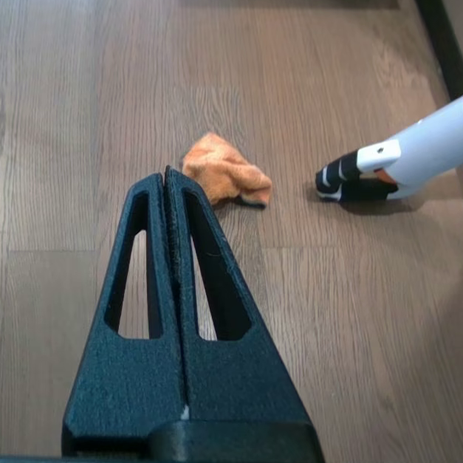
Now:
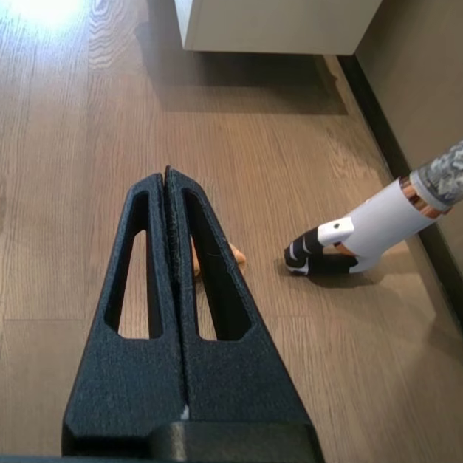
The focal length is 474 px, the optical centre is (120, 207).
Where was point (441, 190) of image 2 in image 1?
out of view
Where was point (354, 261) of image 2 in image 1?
[394, 188]
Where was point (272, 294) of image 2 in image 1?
[299, 222]
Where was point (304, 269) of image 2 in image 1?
[336, 195]
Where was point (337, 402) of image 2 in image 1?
[362, 339]
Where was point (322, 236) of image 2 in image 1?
[362, 162]
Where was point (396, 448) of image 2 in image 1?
[420, 386]
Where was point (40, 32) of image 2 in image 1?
out of view
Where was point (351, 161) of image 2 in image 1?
[398, 66]
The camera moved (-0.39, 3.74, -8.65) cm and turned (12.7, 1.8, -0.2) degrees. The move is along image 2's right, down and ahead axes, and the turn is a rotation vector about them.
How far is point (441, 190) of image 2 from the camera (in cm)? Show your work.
Match in image 1: out of view, so can't triangulate
Depth by eye ≈ 65.1 cm
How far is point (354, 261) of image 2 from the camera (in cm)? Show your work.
Match in image 1: (394, 188)
Lens distortion: too large to triangulate
Depth by eye ≈ 78.4 cm
